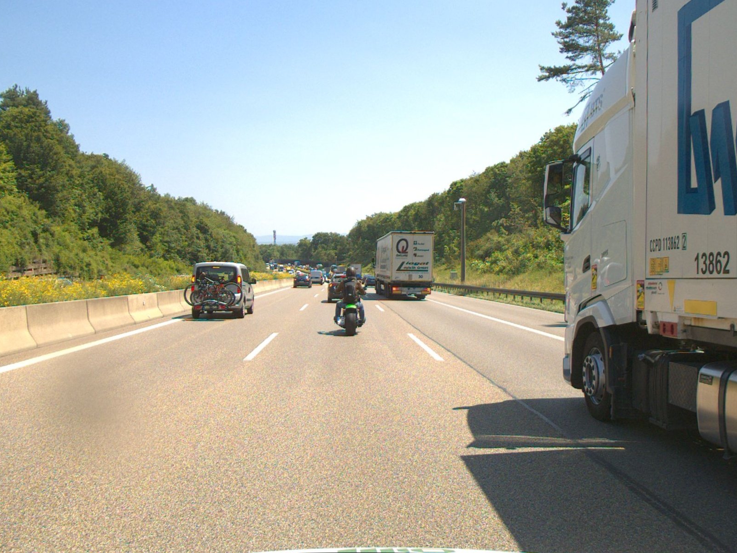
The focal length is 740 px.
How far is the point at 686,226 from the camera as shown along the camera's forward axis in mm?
5932

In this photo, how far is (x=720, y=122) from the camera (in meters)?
5.53

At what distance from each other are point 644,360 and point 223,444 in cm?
387

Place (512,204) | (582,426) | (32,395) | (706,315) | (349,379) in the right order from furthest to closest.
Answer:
(512,204) > (349,379) > (32,395) > (582,426) > (706,315)

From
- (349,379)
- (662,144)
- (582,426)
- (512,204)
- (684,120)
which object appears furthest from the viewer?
(512,204)

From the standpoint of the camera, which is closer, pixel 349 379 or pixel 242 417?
pixel 242 417

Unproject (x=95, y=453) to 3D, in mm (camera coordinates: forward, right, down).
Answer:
(6369, -2352, 1449)

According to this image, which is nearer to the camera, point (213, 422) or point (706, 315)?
point (706, 315)

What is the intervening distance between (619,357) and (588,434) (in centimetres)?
86

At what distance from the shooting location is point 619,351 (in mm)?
7550

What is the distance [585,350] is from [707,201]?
10.4 ft

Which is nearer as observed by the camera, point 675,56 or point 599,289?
point 675,56

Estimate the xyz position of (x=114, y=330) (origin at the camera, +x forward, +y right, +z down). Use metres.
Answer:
(19.60, -6.72, 1.37)

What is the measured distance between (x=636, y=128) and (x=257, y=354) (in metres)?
9.02

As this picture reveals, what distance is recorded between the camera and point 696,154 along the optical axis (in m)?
5.78

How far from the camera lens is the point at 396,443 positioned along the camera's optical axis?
680cm

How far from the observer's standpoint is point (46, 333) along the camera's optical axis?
50.7 ft

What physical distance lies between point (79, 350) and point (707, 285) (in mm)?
12298

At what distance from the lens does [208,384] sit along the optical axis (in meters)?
10.4

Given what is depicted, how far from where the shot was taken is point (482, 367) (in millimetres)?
12570

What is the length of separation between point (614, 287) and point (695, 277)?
1.77m

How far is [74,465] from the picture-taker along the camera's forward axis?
235 inches

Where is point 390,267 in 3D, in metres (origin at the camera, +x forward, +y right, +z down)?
(44.25, 1.31, -0.54)
